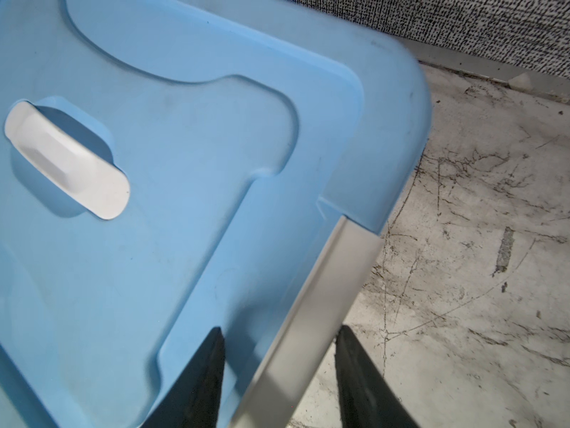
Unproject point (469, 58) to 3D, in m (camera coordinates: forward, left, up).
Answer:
(0.279, -0.211, 0.168)

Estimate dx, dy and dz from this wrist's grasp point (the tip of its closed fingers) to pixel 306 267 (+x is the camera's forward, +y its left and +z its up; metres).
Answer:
(-0.008, -0.013, 0.029)

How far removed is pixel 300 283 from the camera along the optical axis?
8.7 centimetres

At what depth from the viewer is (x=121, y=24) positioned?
0.439 ft

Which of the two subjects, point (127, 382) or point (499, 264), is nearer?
point (127, 382)

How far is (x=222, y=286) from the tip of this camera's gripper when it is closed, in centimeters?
2.9

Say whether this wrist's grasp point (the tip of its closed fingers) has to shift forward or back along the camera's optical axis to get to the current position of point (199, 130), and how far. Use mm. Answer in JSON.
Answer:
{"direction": "forward", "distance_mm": 19}

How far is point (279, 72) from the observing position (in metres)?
0.109

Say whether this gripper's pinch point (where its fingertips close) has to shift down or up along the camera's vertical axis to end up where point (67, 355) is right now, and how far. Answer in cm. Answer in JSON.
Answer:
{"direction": "down", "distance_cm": 1.8}

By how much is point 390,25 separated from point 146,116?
31.7cm

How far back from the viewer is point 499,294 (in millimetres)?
232

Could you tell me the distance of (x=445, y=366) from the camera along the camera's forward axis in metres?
0.233

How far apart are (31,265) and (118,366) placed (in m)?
0.079

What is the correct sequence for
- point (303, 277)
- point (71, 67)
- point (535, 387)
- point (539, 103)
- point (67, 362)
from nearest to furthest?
point (303, 277) < point (67, 362) < point (71, 67) < point (535, 387) < point (539, 103)

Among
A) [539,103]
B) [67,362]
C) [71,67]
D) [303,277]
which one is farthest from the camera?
[539,103]

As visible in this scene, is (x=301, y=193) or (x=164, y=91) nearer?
(x=301, y=193)

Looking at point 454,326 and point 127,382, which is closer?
point 127,382

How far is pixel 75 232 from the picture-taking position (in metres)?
0.124

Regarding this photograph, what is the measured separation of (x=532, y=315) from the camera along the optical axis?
225 mm

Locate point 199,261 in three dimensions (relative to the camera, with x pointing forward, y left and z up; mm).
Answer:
(106, 39, -20)

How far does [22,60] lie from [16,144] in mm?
62

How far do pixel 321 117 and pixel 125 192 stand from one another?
0.103m

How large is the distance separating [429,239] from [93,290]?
0.901 ft

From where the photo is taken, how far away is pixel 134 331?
0.352 ft

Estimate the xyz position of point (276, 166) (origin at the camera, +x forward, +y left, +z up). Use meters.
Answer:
(0.105, 0.004, 0.020)

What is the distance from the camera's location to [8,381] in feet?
0.389

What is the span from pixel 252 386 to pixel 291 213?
0.192ft
